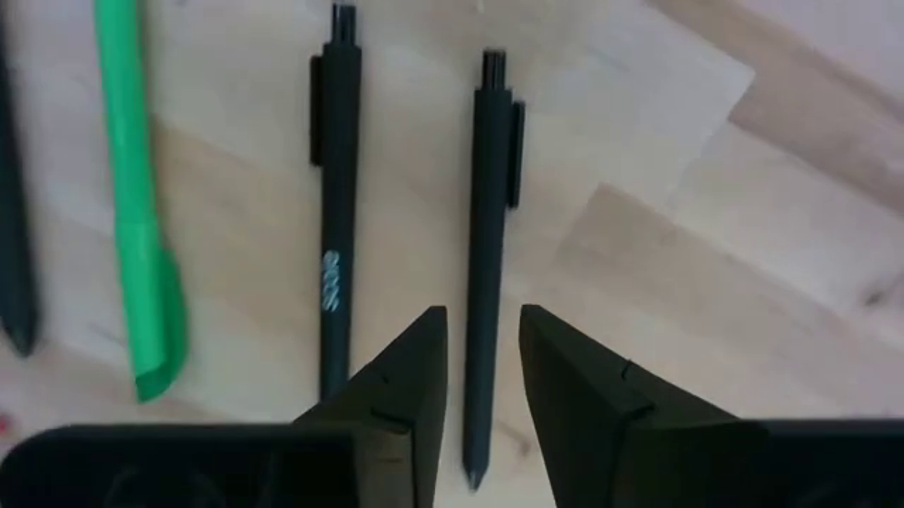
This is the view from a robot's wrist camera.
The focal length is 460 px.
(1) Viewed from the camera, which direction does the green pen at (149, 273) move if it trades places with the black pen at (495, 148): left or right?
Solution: right
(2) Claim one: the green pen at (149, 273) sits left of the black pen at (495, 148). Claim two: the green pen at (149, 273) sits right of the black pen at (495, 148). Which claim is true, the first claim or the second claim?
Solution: the first claim
